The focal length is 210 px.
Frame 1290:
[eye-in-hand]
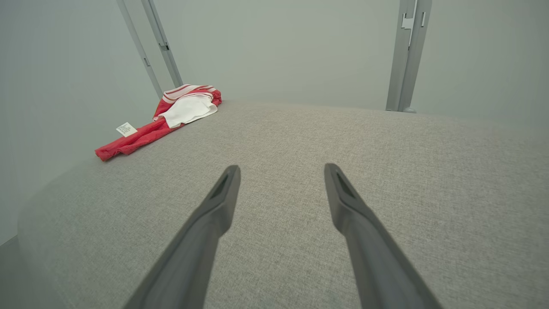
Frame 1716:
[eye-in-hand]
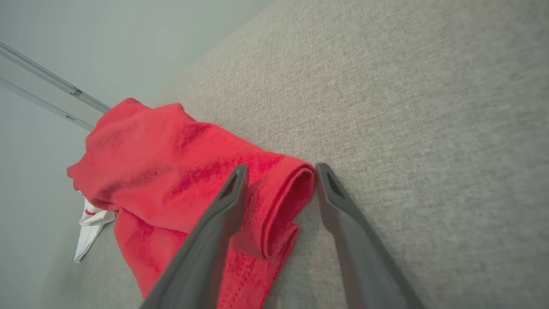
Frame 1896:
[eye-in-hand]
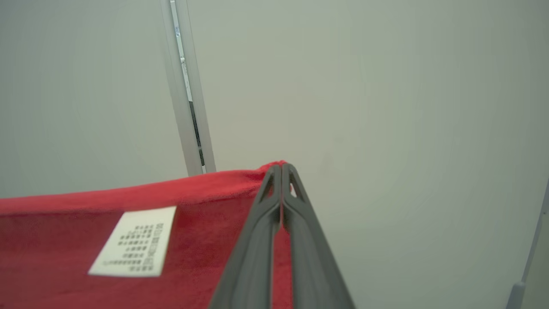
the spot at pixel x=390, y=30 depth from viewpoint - 53.6cm
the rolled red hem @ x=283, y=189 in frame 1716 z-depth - 9.8cm
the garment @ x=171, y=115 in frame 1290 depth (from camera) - 46.1cm
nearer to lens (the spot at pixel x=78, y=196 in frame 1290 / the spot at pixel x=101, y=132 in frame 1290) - The spot at pixel x=78, y=196 in frame 1290
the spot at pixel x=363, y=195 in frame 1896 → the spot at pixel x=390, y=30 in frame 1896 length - 46.1cm
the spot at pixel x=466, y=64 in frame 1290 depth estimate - 53.2cm
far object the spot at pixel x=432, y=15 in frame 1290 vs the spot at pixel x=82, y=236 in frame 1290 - The spot at pixel x=432, y=15 in frame 1290
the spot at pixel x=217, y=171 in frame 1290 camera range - 30.4cm
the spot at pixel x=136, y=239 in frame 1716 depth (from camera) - 17.4cm
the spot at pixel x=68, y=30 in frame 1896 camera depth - 54.7cm
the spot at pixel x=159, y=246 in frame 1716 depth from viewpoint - 15.8cm
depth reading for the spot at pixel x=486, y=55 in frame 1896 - 54.0cm
